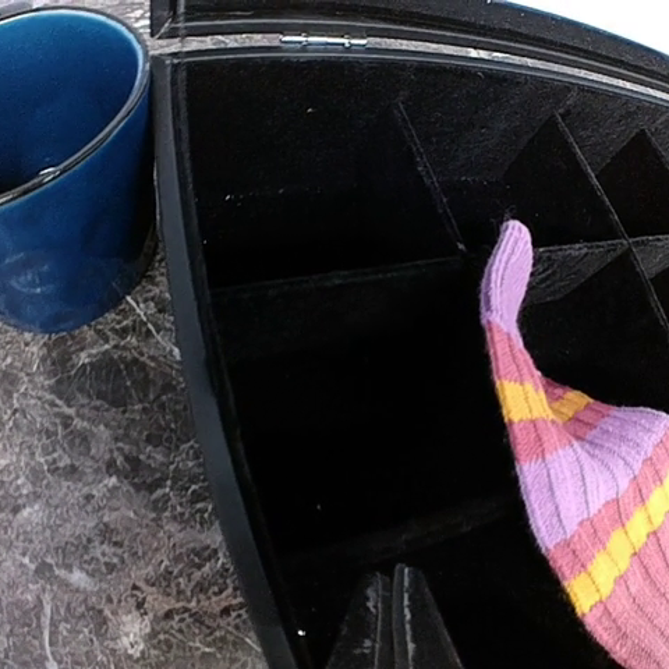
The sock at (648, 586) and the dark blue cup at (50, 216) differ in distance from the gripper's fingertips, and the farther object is the dark blue cup.
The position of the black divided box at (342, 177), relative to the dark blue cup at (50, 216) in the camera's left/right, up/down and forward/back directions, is 64 millimetres to the right, 40 millimetres up and 106 millimetres forward.
